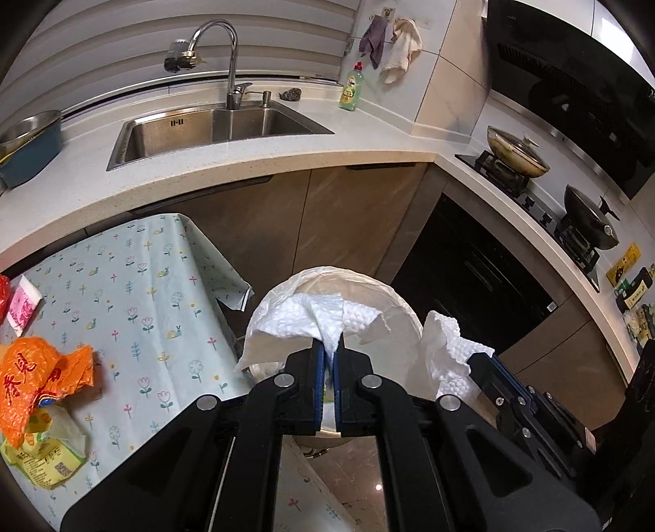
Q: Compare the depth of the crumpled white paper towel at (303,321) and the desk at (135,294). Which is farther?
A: The desk.
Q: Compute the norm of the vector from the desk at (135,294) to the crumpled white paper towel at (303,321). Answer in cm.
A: 28.8 cm.
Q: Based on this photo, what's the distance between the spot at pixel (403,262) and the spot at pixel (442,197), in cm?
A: 37.4 cm.
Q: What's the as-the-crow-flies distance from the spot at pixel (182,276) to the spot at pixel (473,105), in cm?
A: 137.5 cm.
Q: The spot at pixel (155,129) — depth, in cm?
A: 60.0 cm.
